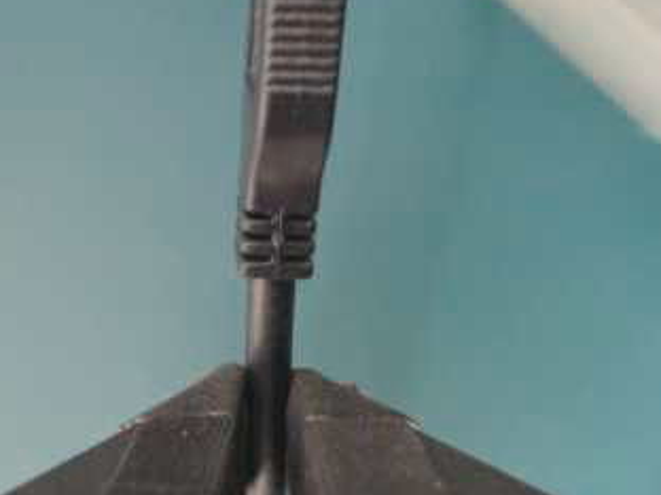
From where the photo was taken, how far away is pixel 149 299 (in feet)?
1.18

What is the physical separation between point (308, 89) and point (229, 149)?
7.65 inches

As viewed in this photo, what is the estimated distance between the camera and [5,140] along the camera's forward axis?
1.102 feet

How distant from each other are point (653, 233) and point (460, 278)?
0.177ft

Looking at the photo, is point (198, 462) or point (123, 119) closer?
point (198, 462)

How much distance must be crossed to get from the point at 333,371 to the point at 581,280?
7.4 cm

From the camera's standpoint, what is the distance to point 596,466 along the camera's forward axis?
413mm

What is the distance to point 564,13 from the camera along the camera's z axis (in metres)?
0.35

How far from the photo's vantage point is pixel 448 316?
38.9 centimetres

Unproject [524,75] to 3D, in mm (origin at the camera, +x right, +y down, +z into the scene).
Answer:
(49, -44, 361)

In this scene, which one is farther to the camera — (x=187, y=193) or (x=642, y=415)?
(x=642, y=415)

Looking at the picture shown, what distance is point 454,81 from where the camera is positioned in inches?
14.08

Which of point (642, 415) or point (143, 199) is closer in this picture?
point (143, 199)

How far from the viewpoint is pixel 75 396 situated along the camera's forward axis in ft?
1.21

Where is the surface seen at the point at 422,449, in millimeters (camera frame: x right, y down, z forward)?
(8, 17, 115)

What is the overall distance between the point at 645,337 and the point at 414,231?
3.07 inches

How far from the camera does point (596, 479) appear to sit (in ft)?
1.36

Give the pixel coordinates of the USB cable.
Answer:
(259, 316)
